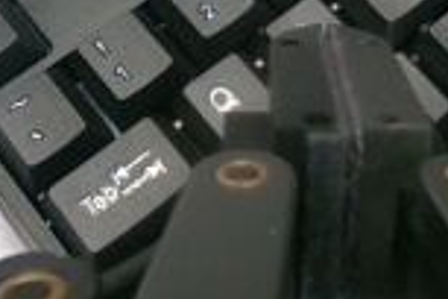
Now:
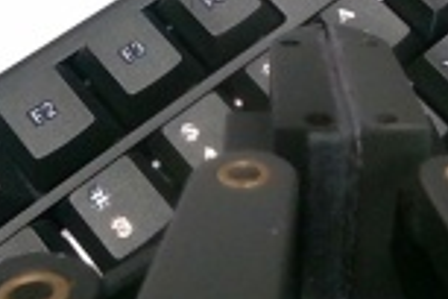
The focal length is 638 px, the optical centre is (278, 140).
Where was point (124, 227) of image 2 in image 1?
out of view
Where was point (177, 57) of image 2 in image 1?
out of view
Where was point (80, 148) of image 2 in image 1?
out of view
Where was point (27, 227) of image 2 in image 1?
out of view
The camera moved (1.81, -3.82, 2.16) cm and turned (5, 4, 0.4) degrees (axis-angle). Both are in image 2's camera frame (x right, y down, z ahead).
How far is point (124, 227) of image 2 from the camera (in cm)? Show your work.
Same point in image 1: out of view, so can't triangulate
Depth by eye ≈ 10.2 cm
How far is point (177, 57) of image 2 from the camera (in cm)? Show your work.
Same point in image 1: out of view, so can't triangulate
Depth by eye ≈ 11.5 cm
